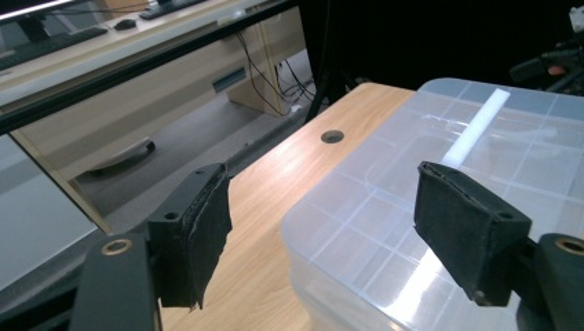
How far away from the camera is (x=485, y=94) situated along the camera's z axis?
336 millimetres

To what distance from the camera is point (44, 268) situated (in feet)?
4.020

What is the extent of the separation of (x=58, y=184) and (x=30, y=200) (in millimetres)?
101

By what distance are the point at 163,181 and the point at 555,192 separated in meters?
1.645

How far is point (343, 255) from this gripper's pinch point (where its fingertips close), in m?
0.125

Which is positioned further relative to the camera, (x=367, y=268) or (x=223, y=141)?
(x=223, y=141)

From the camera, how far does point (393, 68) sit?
1.412m

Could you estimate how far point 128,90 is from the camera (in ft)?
4.145

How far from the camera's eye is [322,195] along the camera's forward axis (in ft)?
0.866

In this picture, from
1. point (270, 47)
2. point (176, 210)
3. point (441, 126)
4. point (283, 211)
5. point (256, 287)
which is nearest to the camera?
point (176, 210)

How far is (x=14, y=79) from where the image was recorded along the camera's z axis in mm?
1009

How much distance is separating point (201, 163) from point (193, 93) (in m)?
0.400

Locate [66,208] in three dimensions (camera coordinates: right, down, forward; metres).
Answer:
(-0.921, 0.183, 1.212)

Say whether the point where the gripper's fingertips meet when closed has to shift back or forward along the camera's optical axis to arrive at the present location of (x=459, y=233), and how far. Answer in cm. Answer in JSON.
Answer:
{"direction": "back", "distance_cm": 3.3}

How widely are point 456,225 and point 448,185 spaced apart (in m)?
0.011

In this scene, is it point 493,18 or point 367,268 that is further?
point 493,18

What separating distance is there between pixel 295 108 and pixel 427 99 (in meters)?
1.631

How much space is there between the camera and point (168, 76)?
1359mm

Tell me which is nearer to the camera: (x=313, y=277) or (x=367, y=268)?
(x=367, y=268)

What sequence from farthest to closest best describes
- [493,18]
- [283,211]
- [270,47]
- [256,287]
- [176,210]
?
[270,47], [493,18], [283,211], [256,287], [176,210]

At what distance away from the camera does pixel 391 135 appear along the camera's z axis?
0.312 meters

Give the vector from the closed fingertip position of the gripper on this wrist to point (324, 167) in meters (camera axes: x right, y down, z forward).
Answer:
(0.051, -0.001, 0.449)

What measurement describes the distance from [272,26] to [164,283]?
5.747 feet

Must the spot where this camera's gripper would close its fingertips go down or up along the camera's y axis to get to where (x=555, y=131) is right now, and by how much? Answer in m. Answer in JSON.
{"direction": "up", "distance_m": 0.037}

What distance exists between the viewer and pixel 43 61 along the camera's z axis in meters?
1.107

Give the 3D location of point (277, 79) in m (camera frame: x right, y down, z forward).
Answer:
(-0.083, -0.510, 1.790)

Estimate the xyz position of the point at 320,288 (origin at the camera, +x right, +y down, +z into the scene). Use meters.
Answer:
(0.023, 0.099, 0.238)
